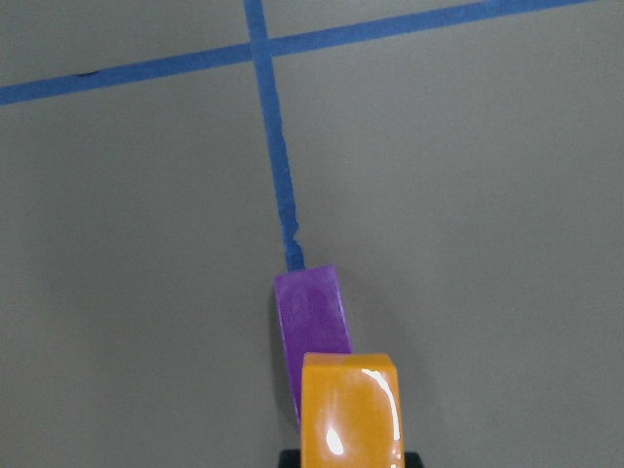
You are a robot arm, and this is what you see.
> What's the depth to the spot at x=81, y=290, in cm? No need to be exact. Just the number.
24
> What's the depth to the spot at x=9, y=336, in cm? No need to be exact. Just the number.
24
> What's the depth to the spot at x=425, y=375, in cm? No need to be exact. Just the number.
23
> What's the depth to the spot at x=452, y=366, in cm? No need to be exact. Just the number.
23
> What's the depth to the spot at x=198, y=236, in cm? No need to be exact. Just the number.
24
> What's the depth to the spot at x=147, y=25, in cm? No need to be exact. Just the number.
24
